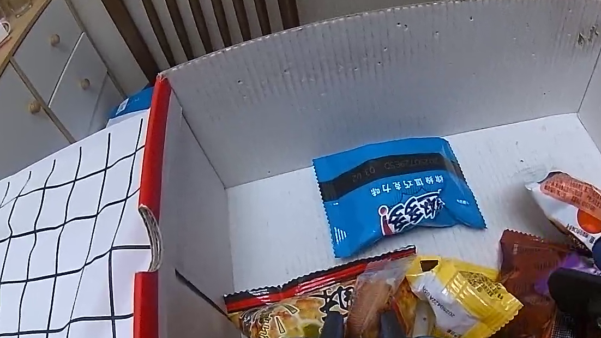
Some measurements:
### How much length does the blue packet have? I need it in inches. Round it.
3in

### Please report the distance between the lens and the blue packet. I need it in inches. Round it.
9in

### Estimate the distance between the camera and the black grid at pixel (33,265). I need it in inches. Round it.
10in

